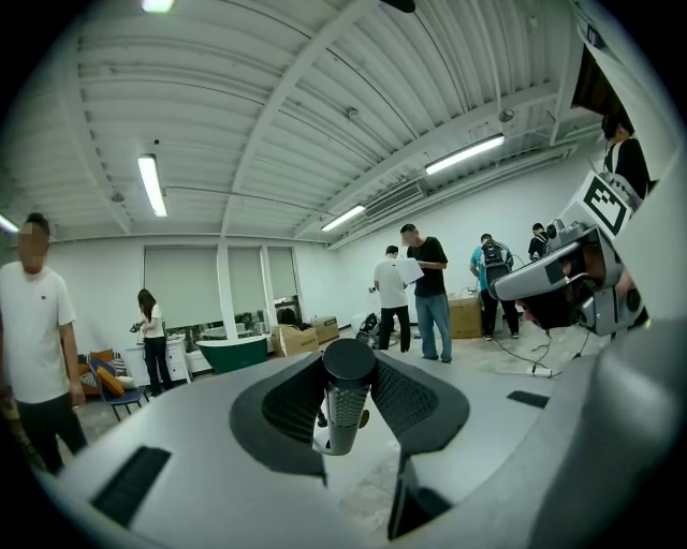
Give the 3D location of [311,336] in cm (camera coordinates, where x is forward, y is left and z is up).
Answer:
(309.5, 67.6, -124.4)

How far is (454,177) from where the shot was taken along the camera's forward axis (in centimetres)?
254.3

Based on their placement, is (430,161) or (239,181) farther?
(430,161)

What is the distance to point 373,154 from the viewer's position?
6.162ft

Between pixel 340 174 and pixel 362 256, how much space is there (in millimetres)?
2445

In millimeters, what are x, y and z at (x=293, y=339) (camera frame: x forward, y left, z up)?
(2815, 965, -1212)

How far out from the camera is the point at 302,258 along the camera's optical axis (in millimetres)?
4118

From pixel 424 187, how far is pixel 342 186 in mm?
1689

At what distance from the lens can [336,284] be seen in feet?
15.55

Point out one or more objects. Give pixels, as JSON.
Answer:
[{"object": "round handle", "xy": [347, 391]}]

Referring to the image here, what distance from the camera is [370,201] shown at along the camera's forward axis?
295.2cm

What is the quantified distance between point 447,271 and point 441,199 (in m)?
1.46

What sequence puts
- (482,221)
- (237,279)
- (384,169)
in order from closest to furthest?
(384,169) → (482,221) → (237,279)

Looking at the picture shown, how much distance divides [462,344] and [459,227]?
2.16 meters

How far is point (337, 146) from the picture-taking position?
5.407 feet

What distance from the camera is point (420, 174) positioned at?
7.411ft

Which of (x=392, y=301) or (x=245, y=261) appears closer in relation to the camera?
(x=392, y=301)

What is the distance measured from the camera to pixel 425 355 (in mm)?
1749
